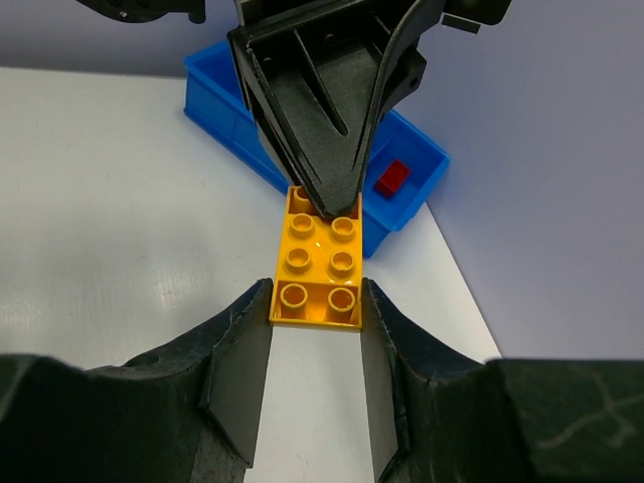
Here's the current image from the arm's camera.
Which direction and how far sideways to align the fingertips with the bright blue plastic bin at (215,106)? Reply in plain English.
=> My estimate is 14.6 cm left.
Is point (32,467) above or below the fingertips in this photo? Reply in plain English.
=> Point (32,467) appears below the fingertips in the photo.
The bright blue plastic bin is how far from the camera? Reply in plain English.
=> Close to 51.0 cm.
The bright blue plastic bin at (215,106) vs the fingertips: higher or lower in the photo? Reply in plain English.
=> In the photo, the bright blue plastic bin at (215,106) appears higher than the fingertips.
